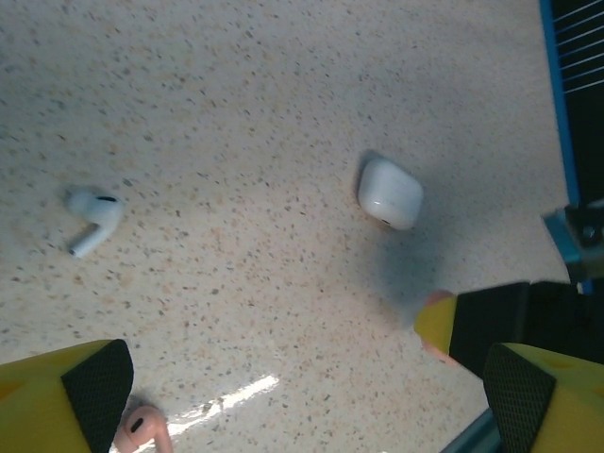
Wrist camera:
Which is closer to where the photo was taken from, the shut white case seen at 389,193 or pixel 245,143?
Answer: Pixel 245,143.
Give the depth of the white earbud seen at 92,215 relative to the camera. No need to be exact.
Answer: Approximately 0.17m.
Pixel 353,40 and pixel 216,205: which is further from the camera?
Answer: Pixel 353,40.
